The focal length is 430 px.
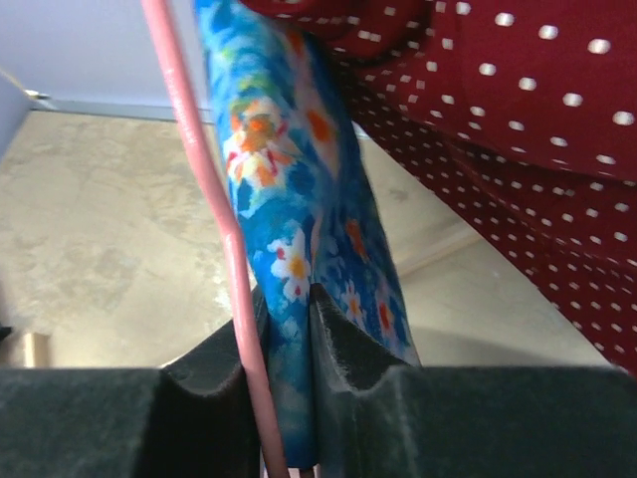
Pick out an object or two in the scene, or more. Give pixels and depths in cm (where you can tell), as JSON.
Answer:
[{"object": "pink hanger wire", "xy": [214, 199]}, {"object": "floral cloth", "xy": [302, 209], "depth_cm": 13.0}]

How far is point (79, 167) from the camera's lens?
0.667 metres

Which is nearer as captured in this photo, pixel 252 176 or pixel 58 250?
pixel 252 176

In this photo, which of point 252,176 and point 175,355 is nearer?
point 252,176

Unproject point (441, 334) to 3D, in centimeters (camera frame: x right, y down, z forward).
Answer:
(12.0, 9.4, 43.0)

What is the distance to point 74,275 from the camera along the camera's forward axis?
0.580 metres

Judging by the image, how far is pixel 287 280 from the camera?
0.117 metres

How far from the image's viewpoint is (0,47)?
0.682 meters

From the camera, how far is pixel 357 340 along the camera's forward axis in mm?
94

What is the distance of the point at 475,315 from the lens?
0.429 metres

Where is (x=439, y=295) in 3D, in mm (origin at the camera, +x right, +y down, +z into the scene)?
(122, 57, 446)

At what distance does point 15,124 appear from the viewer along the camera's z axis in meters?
0.783

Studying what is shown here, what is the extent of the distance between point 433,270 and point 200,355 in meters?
0.400

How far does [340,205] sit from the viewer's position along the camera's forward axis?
0.561 feet

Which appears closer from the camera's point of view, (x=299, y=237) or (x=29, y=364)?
(x=299, y=237)

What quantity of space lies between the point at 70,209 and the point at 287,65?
1.976 feet

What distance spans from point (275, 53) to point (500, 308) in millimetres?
359

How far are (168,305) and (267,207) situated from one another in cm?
44.1
